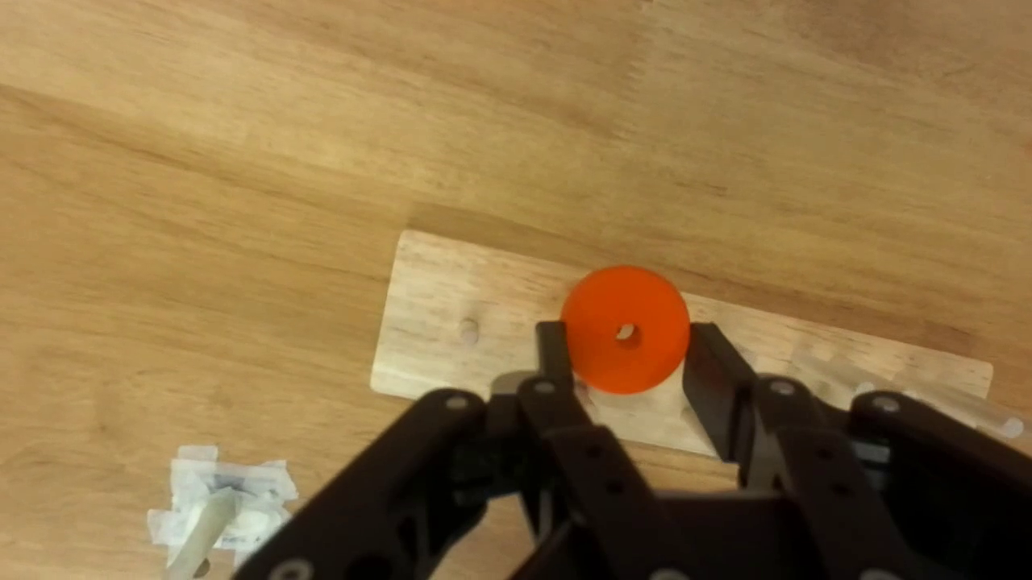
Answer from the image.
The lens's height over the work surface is 19.7 cm.
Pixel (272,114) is 0.0 cm above the work surface.
